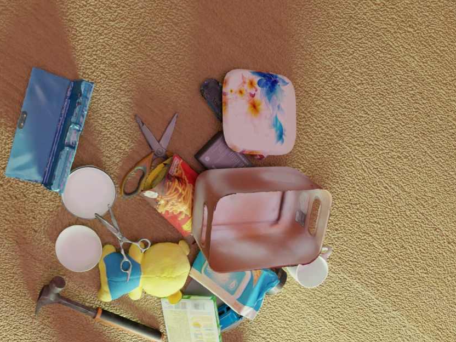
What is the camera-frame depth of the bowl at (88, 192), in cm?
107.5
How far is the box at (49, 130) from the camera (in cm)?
99.8
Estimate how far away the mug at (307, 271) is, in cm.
121.3
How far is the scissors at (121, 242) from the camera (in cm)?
106.7
